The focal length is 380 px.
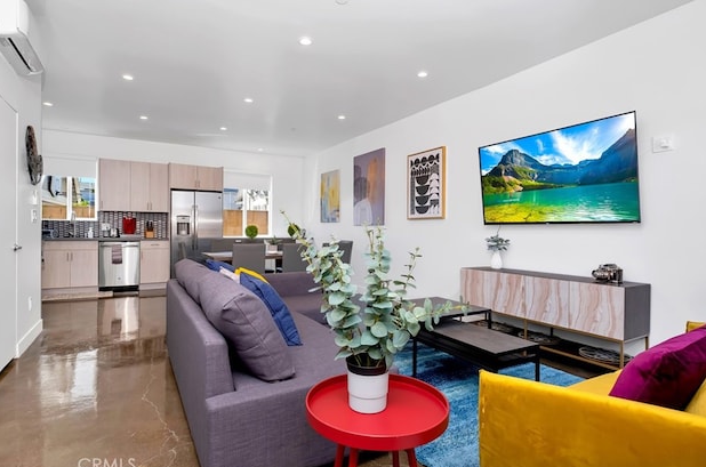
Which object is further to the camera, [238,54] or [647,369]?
[238,54]

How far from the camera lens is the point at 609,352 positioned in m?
3.04

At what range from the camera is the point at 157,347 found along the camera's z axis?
344 centimetres

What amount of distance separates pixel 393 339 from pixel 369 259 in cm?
26

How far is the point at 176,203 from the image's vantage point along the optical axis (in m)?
6.75

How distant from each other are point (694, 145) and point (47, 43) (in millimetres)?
5109

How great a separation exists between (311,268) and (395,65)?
304 centimetres

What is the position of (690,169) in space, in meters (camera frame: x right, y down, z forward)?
(2.34, -0.44, 2.61)

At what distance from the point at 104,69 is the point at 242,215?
421 centimetres

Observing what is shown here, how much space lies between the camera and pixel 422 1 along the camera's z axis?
2622 millimetres

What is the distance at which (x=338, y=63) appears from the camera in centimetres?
359

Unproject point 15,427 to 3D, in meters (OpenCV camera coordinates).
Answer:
(-1.86, 1.07, 2.06)

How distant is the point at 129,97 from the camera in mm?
4548

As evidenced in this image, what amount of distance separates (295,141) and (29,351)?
15.5ft

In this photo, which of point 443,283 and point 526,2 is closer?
point 526,2

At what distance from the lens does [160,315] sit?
4.69 metres

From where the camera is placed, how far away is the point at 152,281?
6.53m

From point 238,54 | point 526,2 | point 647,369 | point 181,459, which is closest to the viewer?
point 647,369

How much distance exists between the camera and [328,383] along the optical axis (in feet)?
4.59

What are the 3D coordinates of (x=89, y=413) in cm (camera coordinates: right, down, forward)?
(-156, 107, 222)

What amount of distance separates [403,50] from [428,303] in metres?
2.83

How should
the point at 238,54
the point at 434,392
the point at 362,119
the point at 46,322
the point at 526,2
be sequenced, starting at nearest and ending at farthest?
the point at 434,392 → the point at 526,2 → the point at 238,54 → the point at 46,322 → the point at 362,119

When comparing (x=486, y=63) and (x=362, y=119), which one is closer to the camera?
(x=486, y=63)
